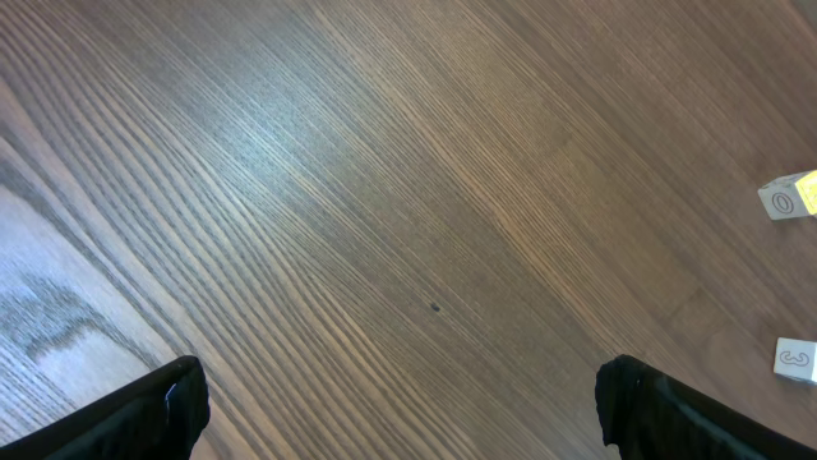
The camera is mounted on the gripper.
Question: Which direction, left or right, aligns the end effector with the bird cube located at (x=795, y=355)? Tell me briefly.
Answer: Hmm, right.

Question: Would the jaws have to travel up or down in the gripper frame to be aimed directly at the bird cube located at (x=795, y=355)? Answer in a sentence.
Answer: Move the gripper down.

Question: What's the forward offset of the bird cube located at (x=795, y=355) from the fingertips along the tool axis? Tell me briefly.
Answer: Looks like 18.4 cm.

